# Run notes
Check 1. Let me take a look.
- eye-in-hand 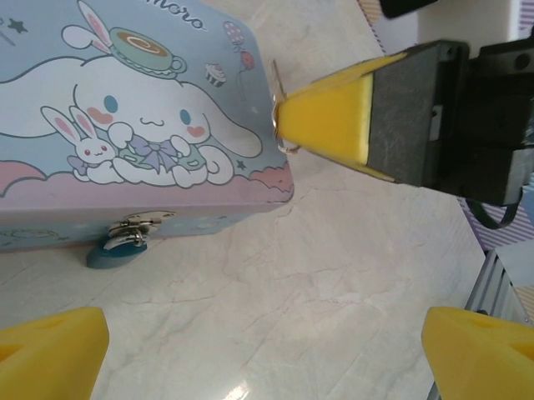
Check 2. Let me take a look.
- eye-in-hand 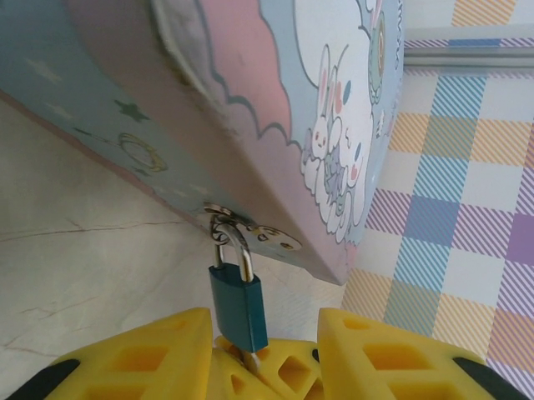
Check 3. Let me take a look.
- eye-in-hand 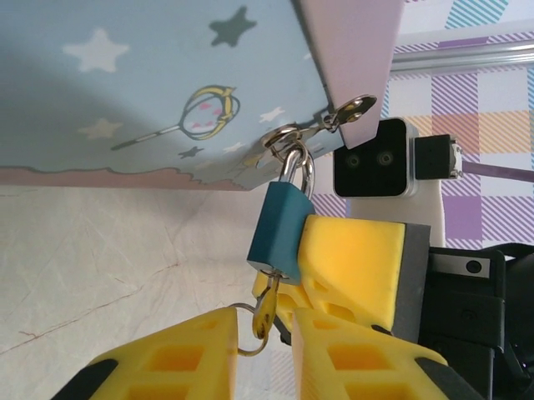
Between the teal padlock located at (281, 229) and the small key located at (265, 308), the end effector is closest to the small key.
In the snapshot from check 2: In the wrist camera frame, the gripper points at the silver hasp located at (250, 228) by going up.
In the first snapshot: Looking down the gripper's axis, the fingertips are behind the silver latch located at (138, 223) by 6.0cm.
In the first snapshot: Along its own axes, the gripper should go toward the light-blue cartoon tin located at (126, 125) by 5.8cm to the left and 4.1cm up.
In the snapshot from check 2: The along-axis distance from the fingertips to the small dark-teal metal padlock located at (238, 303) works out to 1.2cm.
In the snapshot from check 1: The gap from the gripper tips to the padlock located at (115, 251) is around 10.4cm.
